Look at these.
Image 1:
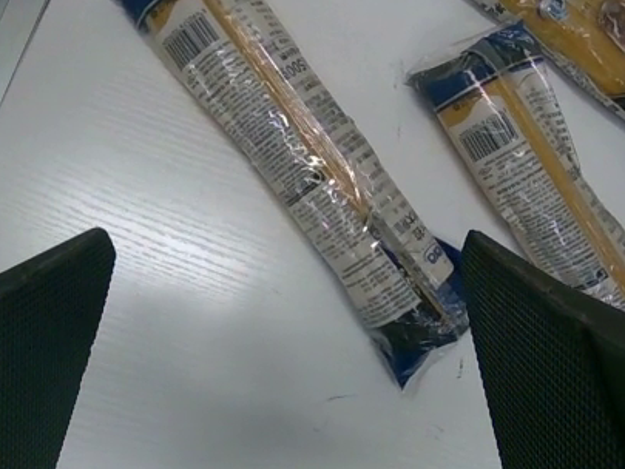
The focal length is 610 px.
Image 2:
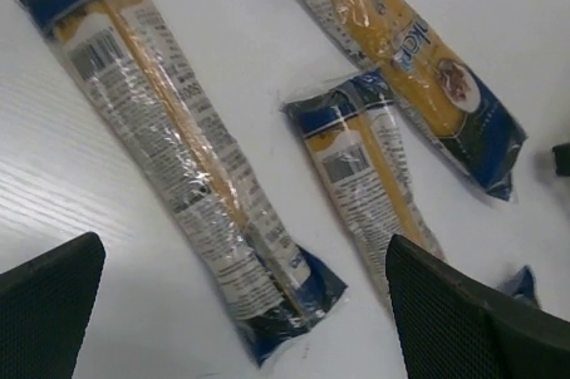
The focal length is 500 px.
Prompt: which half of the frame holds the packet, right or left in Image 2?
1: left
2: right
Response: 1: left

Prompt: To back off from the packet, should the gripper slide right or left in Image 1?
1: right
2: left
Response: 2: left

